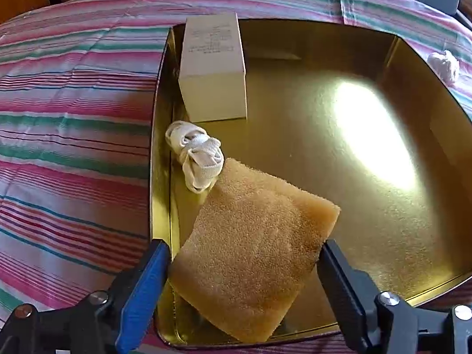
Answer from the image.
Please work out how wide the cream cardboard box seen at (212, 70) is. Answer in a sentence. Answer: For the cream cardboard box seen at (212, 70), the width is 4.9 centimetres.
